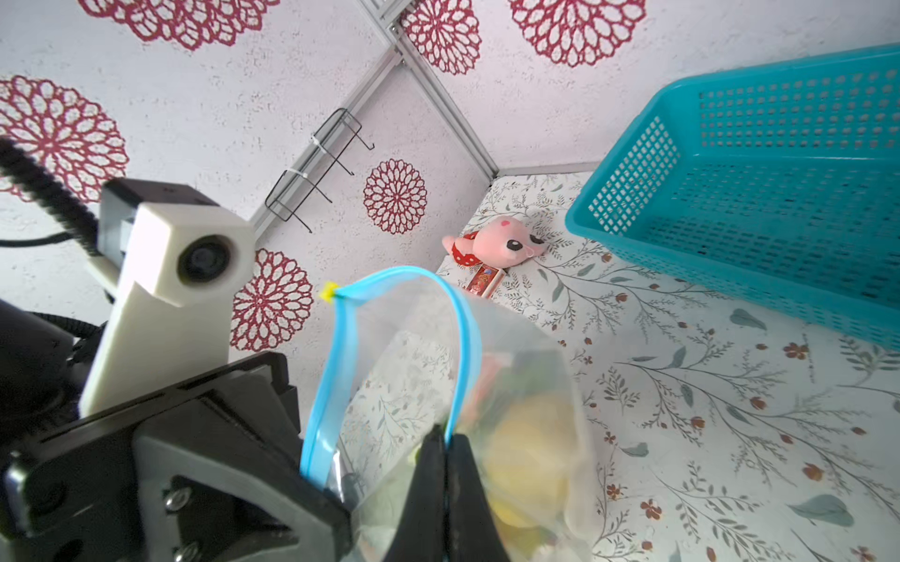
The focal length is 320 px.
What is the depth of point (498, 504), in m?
0.102
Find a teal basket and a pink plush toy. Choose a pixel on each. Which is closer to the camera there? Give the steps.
Teal basket: at (742, 192), depth ~ 41.3 cm
Pink plush toy: at (498, 247), depth ~ 55.7 cm
Compare the depths: 41.3 < 55.7
Closer: teal basket
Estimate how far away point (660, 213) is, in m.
0.472
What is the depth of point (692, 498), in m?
0.296
